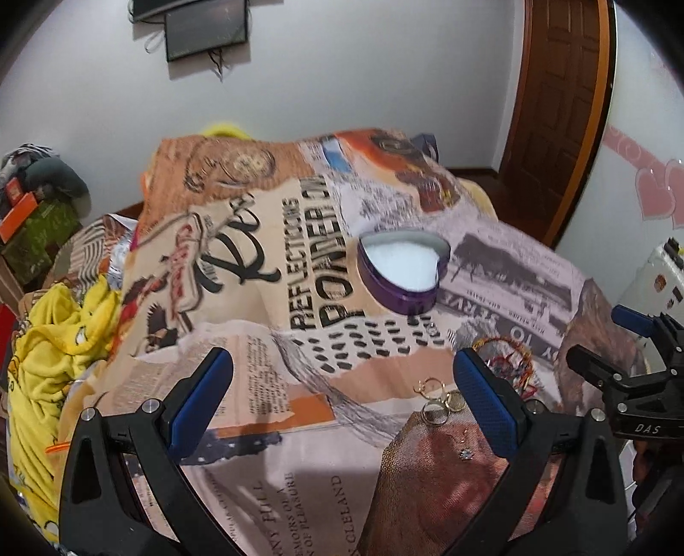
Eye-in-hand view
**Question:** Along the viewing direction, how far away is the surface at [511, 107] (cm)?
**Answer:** 141.6 centimetres

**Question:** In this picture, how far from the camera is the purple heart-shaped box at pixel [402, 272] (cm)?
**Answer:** 25.6 centimetres

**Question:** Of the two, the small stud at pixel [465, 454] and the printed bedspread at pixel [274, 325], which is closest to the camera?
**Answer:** the small stud

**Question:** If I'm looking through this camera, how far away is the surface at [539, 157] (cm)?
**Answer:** 137.4 centimetres

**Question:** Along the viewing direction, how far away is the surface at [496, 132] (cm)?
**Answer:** 165.1 centimetres

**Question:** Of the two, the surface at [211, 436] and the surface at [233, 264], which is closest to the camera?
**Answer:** the surface at [211, 436]

